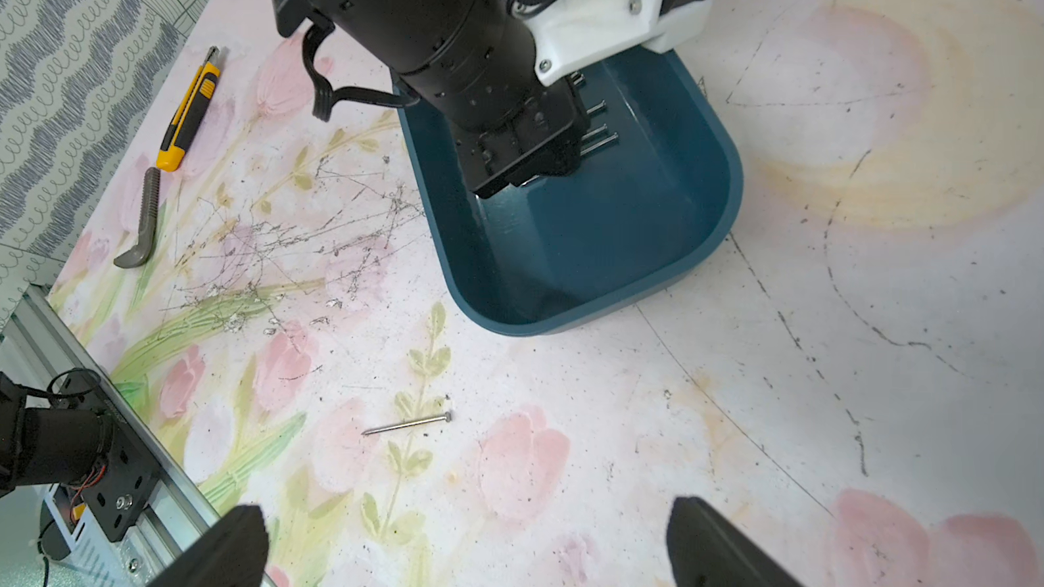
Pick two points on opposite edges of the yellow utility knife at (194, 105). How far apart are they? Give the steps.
Real size ~ 13.6 cm
Endpoints: (162, 170), (215, 64)
Size in the image = sqrt((215 - 162)**2 + (170 - 64)**2) = 119 px
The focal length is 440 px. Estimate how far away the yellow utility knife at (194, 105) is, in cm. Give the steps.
Depth = focal length * real size / size in the image = 440 * 13.6 / 119 = 50.3 cm
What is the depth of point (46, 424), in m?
0.395
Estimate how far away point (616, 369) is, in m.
0.273
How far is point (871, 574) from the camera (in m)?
0.204
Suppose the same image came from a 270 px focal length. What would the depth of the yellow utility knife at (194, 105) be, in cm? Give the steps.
Depth = focal length * real size / size in the image = 270 * 13.6 / 119 = 30.9 cm
